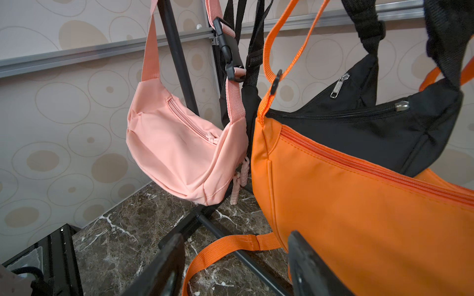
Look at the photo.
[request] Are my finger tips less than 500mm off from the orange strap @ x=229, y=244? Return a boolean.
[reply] true
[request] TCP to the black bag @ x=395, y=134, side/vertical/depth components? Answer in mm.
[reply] right: 190, up: 12 and forward: 123
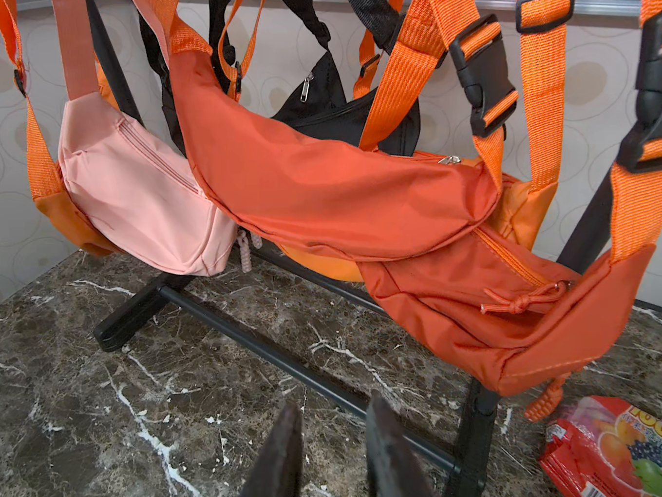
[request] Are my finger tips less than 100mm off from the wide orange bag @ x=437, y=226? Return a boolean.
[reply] false
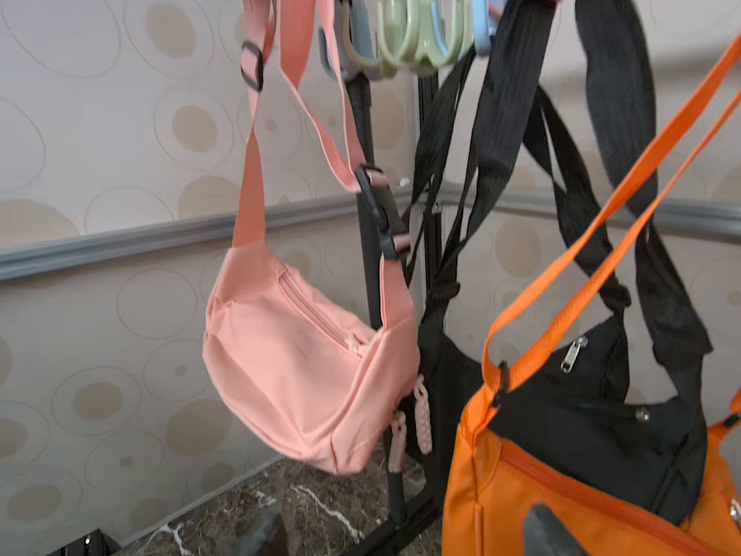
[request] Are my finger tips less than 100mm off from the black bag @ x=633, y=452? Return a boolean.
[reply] false
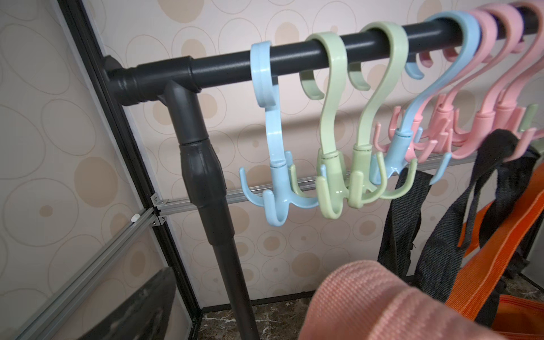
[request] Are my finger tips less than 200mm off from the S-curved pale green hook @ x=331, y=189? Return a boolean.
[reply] true
